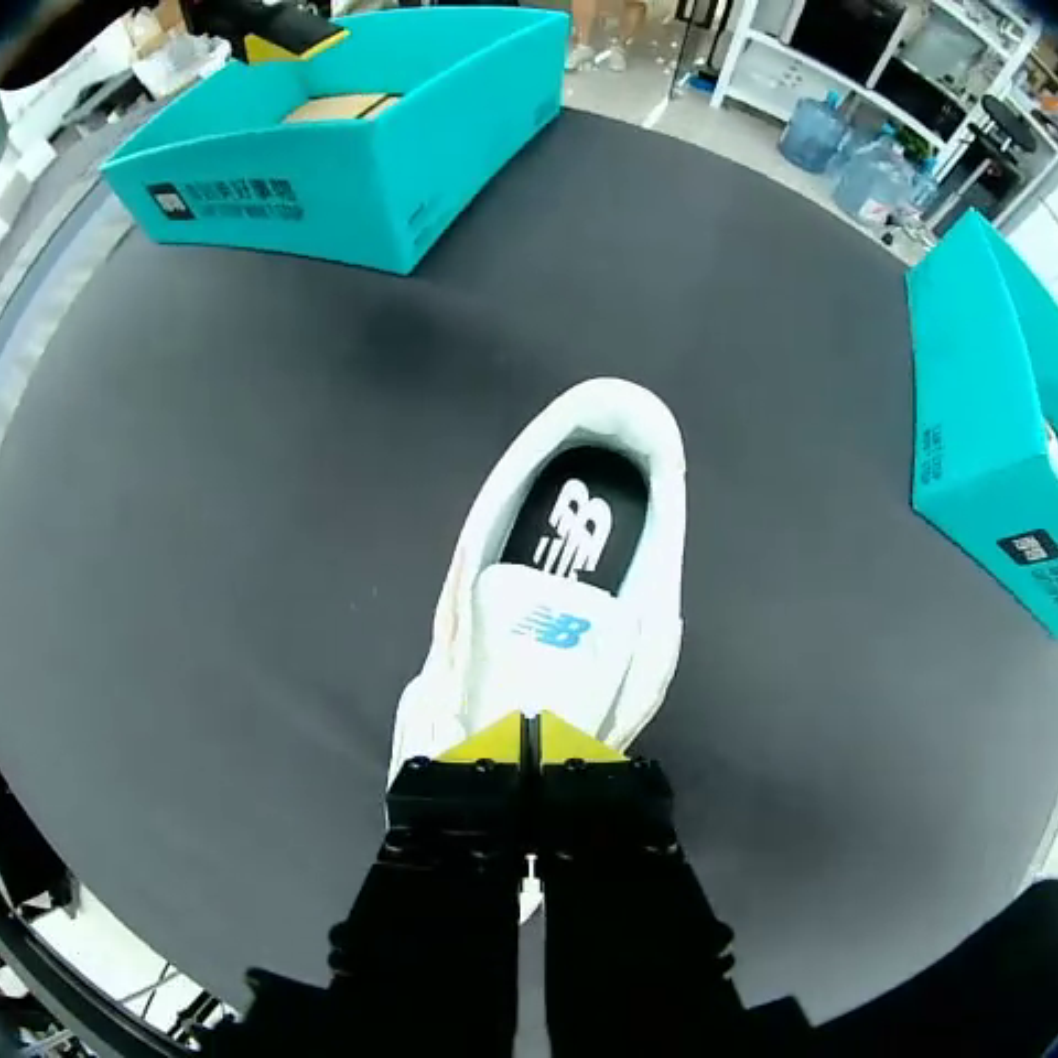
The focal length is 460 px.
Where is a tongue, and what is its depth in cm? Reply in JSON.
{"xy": [554, 638], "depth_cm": 15.4}
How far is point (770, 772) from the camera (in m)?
0.24
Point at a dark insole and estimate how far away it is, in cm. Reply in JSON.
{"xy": [578, 523], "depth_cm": 26.1}
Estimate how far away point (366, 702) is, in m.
0.24
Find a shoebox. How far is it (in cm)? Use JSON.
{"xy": [329, 188], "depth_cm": 20.9}
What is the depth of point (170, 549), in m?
0.25
